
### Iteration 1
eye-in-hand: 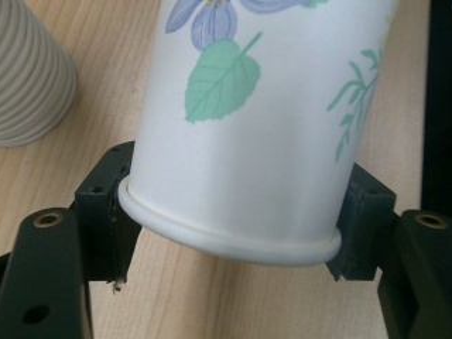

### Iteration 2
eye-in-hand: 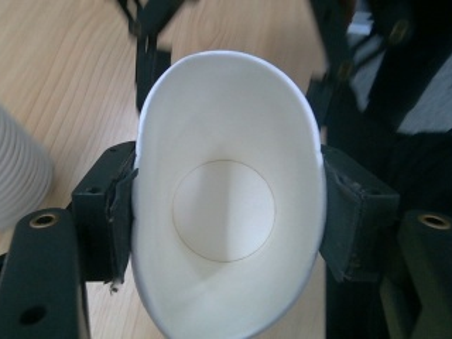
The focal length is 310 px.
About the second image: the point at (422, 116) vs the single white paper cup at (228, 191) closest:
single white paper cup at (228, 191)
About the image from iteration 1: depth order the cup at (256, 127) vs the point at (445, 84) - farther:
point at (445, 84)
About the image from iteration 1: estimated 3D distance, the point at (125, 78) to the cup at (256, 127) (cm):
13.8
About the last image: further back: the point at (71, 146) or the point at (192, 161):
point at (71, 146)
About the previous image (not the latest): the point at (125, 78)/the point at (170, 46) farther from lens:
point at (125, 78)
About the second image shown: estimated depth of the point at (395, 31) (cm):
13.0
